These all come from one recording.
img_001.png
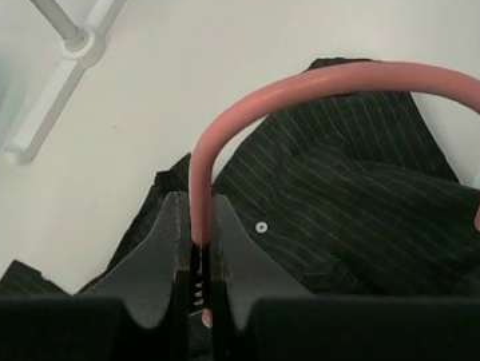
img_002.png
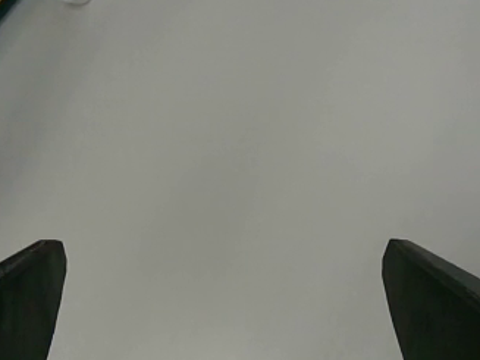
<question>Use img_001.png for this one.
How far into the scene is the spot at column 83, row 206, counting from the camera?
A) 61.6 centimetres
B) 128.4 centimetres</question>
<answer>A</answer>
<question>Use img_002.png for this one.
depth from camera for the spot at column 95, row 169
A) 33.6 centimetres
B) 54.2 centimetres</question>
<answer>B</answer>
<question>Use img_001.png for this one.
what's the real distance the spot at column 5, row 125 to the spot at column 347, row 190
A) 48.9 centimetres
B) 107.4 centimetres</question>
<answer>A</answer>
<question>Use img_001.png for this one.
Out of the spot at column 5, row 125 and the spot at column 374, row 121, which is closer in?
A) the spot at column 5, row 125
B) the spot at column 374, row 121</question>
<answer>B</answer>
